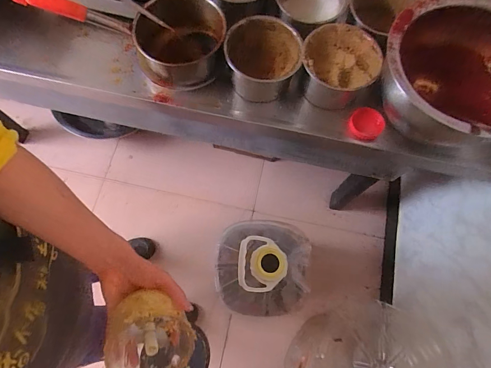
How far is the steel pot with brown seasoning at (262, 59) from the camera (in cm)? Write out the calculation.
Endpoints: (262, 15), (262, 103)
Physical span: about 18.0 cm
Span in pixels = 103 - 15 = 88 px
Focal length: about 320 px
Depth = focal length * physical span / span in pixels = 320 * 18.0 / 88 = 65.5 cm
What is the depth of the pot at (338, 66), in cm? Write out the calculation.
Endpoints: (341, 23), (341, 109)
Physical span: about 17.7 cm
Span in pixels = 109 - 23 = 86 px
Depth = focal length * physical span / span in pixels = 320 * 17.7 / 86 = 65.9 cm
